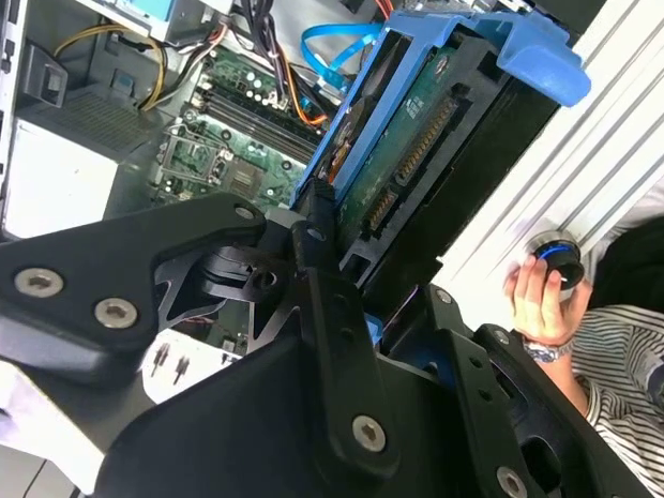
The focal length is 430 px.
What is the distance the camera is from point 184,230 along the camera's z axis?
3.60 inches

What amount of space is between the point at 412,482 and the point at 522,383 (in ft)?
0.18

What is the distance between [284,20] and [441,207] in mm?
392

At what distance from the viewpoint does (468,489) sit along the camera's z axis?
66 millimetres

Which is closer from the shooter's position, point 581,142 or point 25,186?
point 25,186

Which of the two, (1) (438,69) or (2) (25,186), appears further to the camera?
(2) (25,186)

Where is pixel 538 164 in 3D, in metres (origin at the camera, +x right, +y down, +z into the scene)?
(0.248, -0.102, 0.511)

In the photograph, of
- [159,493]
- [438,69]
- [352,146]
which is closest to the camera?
[159,493]

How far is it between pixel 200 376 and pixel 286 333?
0.66 metres

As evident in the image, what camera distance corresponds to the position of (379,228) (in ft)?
0.41

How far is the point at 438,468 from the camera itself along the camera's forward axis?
0.232 ft

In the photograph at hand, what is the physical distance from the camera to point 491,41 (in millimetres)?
108

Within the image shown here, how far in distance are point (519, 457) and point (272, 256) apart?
71 mm

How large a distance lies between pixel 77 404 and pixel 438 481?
0.06m

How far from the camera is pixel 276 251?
0.386 ft

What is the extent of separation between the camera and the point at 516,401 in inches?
4.19

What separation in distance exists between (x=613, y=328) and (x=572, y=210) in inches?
16.47

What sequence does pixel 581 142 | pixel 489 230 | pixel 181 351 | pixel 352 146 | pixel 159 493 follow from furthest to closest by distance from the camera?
pixel 181 351 → pixel 489 230 → pixel 581 142 → pixel 352 146 → pixel 159 493

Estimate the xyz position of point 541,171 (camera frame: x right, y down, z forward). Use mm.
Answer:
(254, -94, 516)

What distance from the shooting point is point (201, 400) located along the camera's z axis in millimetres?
63

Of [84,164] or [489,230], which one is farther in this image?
[489,230]

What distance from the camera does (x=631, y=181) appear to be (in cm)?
52.1

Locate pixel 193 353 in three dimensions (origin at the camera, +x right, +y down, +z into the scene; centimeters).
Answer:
(-21.4, 16.2, 65.3)
